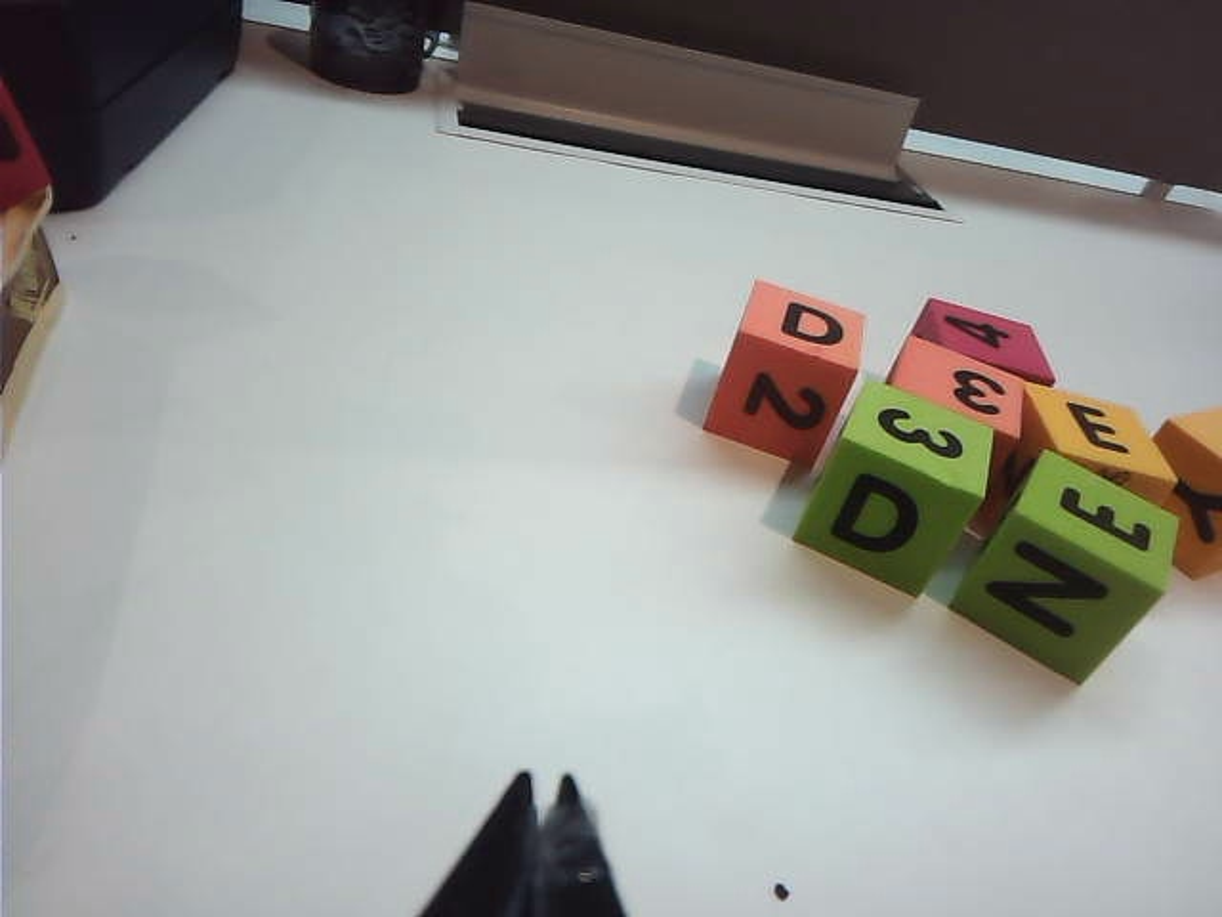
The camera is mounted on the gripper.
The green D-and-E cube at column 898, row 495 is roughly 50 millimetres across.
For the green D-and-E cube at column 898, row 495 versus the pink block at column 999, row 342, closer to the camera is the green D-and-E cube.
